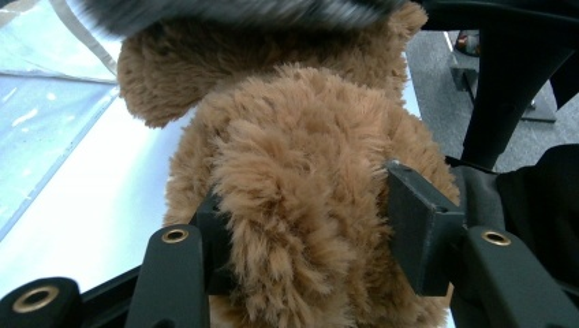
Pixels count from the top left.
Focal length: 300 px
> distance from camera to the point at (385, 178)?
about 94 mm
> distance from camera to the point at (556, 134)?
about 1137 mm
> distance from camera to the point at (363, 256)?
about 87 mm
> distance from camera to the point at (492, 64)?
about 381 mm
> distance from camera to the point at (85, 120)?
about 270 mm
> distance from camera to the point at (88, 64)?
about 307 mm
